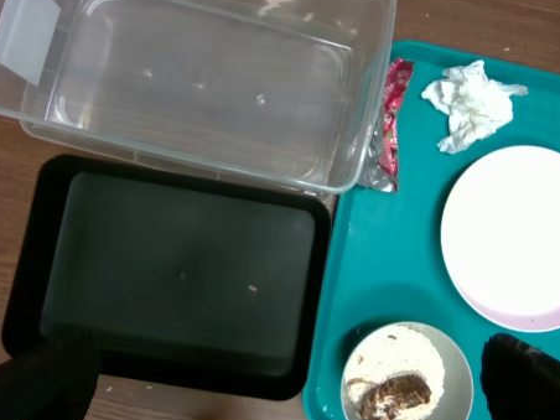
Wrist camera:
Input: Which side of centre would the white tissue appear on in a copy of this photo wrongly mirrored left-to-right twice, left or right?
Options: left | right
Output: right
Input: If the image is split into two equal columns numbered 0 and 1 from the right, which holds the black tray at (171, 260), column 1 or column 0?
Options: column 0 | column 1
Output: column 1
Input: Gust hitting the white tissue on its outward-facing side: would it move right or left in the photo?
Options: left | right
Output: left
